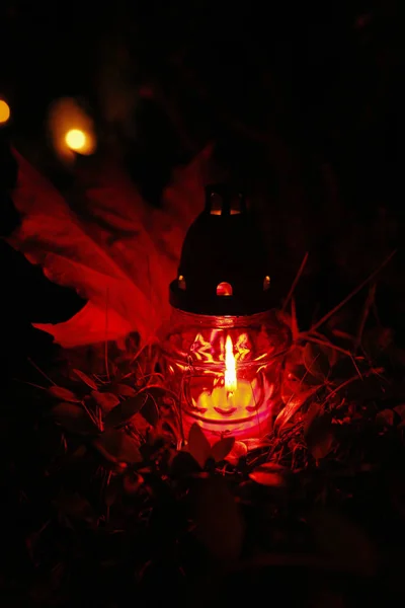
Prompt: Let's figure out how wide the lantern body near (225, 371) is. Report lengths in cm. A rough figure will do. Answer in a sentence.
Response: The estimated width of the lantern body near (225, 371) is 8cm.

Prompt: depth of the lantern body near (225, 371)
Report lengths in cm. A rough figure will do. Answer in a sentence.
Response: Looking through the camera, the lantern body near (225, 371) is about 51cm away.

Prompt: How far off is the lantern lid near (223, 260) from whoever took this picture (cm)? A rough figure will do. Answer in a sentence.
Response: The lantern lid near (223, 260) is at a depth of 47cm.

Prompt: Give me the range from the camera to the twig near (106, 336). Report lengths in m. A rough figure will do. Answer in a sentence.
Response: The twig near (106, 336) sits 0.54m from the camera.

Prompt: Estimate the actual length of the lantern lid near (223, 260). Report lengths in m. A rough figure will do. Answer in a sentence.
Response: A ruler laid along the lantern lid near (223, 260) would read about 0.08m.

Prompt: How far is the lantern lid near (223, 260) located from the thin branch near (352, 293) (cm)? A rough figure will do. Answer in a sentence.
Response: distance from the lantern lid near (223, 260) to the thin branch near (352, 293) is roughly 10cm

